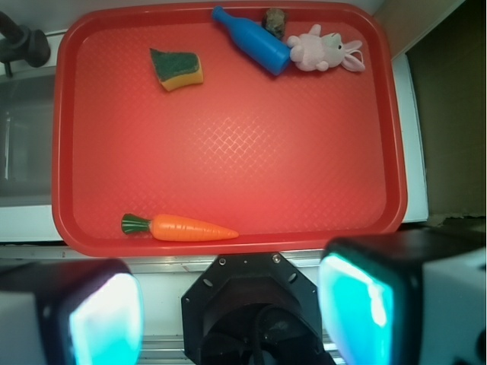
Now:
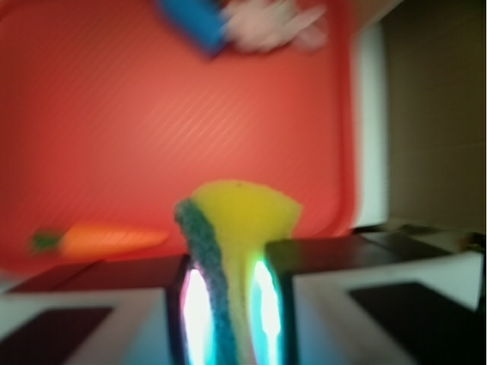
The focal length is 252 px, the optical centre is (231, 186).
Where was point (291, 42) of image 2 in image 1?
[338, 66]
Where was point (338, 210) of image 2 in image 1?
[385, 207]
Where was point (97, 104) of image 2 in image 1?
[179, 111]
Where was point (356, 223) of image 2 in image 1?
[402, 219]
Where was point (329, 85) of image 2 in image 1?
[371, 101]
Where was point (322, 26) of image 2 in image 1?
[363, 54]
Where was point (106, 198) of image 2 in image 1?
[184, 191]
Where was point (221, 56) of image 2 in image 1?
[282, 76]
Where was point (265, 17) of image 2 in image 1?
[322, 44]
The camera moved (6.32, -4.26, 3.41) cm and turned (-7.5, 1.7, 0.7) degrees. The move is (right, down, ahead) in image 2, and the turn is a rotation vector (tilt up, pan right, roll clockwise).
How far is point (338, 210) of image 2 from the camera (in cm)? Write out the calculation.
In image 1: (385, 207)
Lens distortion: small
Corrected for the turn = (385, 207) rotated by (7.5, -1.7, -0.7) degrees = (375, 172)
Disparity in y = 172 - 210 = -38 px
Pixels from centre = 172 - 186 = -14 px
Depth = (focal length * move down - pixels from centre * move ahead) / disparity = (252 * (-4.26) - (-14) * 3.41) / (-38) = (-1073.52 - (-47.74)) / (-38) = -1025.78 / (-38) = 27.0 cm
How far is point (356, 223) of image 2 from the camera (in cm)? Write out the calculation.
In image 1: (402, 219)
Lens distortion: too large to triangulate
Depth ~ 28.5 cm
